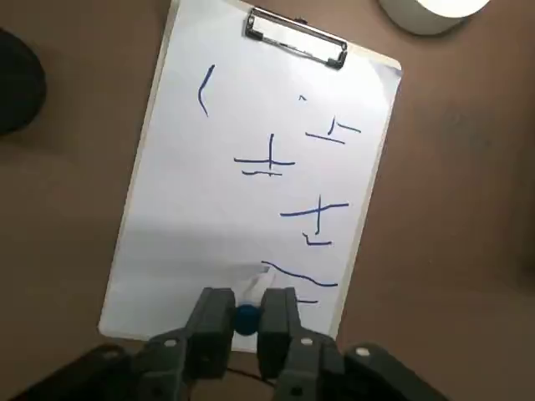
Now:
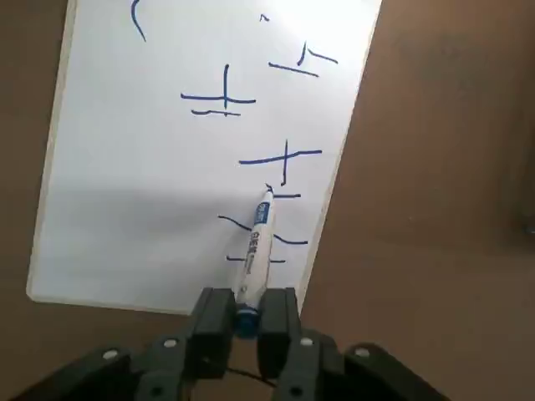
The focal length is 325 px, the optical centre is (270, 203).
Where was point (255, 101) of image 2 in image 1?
[294, 163]
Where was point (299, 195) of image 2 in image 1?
[331, 243]
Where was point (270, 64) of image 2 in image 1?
[306, 134]
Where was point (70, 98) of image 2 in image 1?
[146, 163]
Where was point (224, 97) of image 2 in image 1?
[269, 160]
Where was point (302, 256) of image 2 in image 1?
[332, 297]
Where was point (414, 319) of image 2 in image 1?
[435, 358]
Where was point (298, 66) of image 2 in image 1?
[329, 135]
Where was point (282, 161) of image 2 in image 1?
[316, 213]
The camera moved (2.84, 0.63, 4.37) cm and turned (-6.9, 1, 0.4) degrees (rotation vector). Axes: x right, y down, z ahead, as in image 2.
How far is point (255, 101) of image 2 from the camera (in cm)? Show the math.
In image 1: (294, 163)
Lens distortion: small
With the camera's turn undone = (294, 163) rotated by (6.9, -1, -0.4) degrees = (288, 122)
Disparity in x = 288 − 255 = 33 px
Pixels from centre = 288 − 270 = 18 px
Depth = (focal length × move right − pixels from centre × move ahead) / disparity = (325 × 2.84 − 18 × 4.37) / 33 = (923 − 78.66) / 33 = 844.34 / 33 = 25.6 cm
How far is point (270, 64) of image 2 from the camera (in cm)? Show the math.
In image 1: (306, 134)
Lens distortion: small
With the camera's turn undone = (306, 134) rotated by (6.9, -1, -0.4) degrees = (301, 92)
Disparity in x = 301 − 270 = 31 px
Pixels from centre = 301 − 270 = 31 px
Depth = (focal length × move right − pixels from centre × move ahead) / disparity = (325 × 2.84 − 31 × 4.37) / 31 = (923 − 135.47) / 31 = 787.53 / 31 = 25.4 cm
